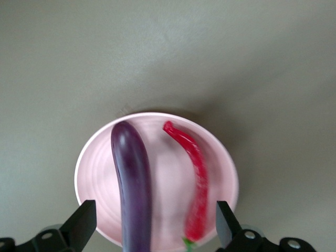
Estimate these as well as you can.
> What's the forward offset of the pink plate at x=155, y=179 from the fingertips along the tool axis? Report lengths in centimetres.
About 10.2 cm.
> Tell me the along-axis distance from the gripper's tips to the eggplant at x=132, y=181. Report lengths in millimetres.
The eggplant at x=132, y=181 is 68 mm ahead.
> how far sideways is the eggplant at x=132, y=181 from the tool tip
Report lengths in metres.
For the eggplant at x=132, y=181: 0.032 m left.
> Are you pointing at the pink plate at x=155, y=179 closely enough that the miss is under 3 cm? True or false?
true
